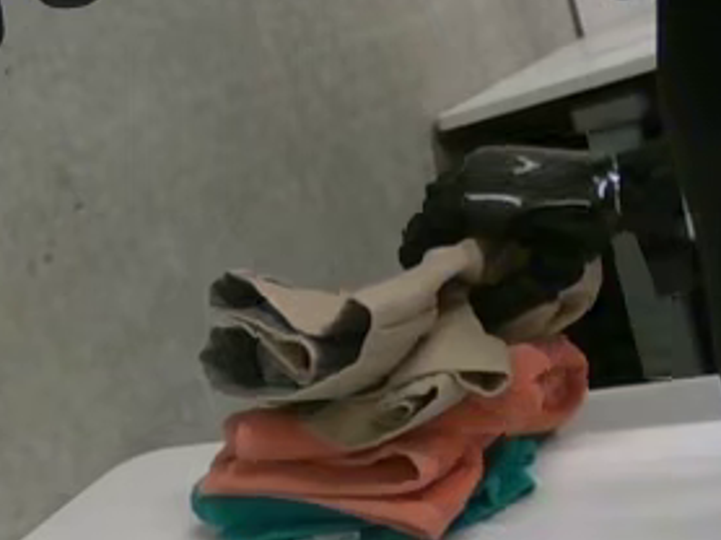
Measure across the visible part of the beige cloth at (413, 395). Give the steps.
True size ~ 10.3 cm
Opposite edges: (350, 450), (486, 333)
Apparent size = sqrt((486 - 350)**2 + (450 - 333)**2) = 179 px
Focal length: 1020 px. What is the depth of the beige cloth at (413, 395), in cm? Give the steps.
Depth = focal length * true size / apparent size = 1020 * 10.3 / 179 = 58.7 cm
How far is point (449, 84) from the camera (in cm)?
186.2
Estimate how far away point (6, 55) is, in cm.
95.7
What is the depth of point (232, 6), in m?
1.291
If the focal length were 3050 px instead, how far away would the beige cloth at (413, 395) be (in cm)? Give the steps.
Depth = focal length * true size / apparent size = 3050 * 10.3 / 179 = 175.5 cm
